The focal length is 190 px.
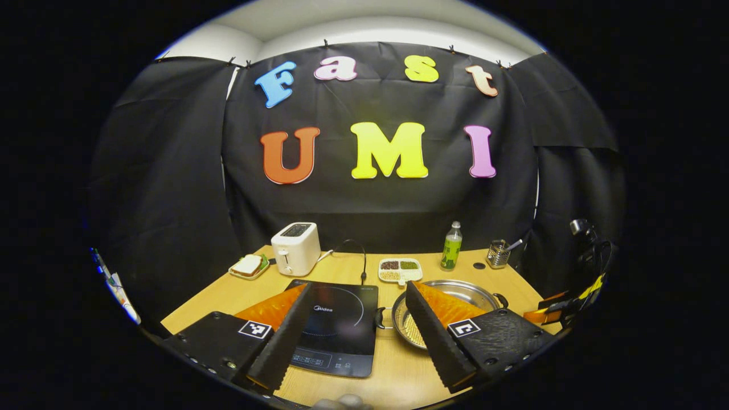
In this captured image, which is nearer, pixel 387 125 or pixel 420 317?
pixel 420 317

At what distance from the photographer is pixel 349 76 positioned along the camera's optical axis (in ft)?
2.22

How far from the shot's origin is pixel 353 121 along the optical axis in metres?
0.73

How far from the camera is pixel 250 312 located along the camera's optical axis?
8.2 cm

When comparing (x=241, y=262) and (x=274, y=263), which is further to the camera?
(x=274, y=263)

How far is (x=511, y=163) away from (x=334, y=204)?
98.2cm

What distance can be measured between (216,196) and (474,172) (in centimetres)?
131.1

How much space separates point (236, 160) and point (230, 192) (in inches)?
7.82

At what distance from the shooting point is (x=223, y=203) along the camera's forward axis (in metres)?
0.77

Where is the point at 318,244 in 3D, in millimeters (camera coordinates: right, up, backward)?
(-185, -167, -712)

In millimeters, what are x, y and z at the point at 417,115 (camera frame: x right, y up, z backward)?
(247, 484, -715)

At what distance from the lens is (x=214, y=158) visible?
69.8 cm

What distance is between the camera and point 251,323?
66mm

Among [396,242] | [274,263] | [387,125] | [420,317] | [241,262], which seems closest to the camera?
[420,317]

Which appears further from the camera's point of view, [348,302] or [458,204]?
[458,204]

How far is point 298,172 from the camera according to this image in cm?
78.3

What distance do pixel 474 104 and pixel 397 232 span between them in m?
0.87

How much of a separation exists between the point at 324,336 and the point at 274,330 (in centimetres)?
30.2

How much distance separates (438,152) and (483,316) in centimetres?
81.7

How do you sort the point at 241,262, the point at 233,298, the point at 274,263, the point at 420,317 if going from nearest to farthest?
the point at 420,317 → the point at 233,298 → the point at 241,262 → the point at 274,263

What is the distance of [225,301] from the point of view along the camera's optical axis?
36.6 cm

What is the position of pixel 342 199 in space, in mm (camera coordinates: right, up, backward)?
(-93, 44, -804)

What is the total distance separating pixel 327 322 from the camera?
0.32 m
